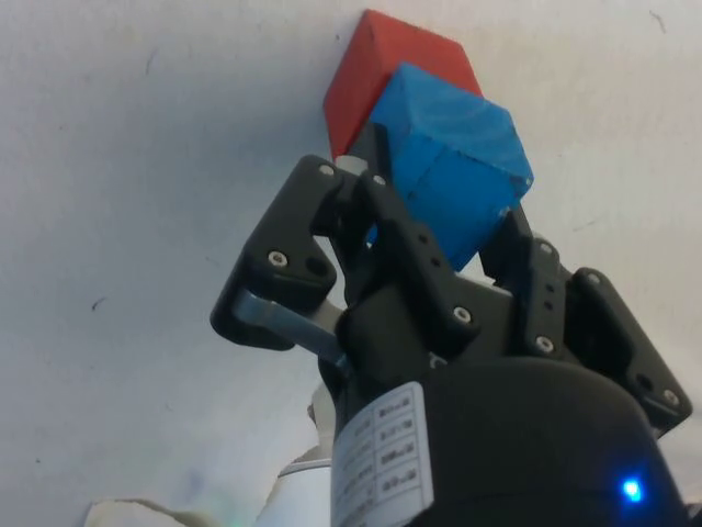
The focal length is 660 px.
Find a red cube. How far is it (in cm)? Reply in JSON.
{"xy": [378, 71], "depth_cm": 25.5}
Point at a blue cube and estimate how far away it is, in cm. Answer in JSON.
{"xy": [449, 165], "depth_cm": 21.7}
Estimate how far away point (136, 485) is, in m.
0.58
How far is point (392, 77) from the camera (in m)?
0.25
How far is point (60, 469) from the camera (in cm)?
55.1
